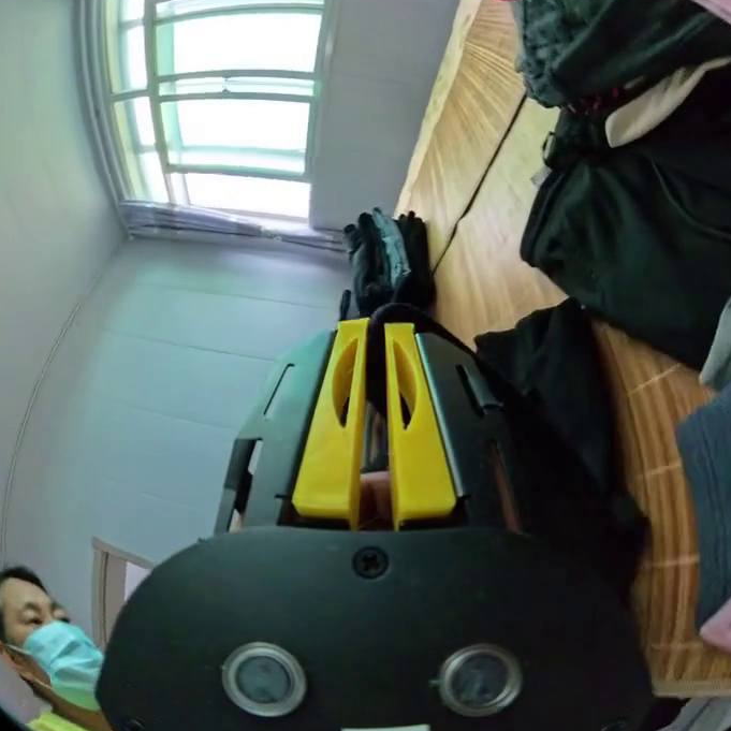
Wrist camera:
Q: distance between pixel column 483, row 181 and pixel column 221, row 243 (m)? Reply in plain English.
Straight line: 3.00 metres.
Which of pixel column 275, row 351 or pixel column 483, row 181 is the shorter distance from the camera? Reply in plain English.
Pixel column 483, row 181 is nearer.
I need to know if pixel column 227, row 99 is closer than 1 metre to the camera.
nope
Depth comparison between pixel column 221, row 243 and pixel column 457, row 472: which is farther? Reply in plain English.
Looks like pixel column 221, row 243.
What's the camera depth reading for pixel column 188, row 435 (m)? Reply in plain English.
I'd say 2.01 metres.
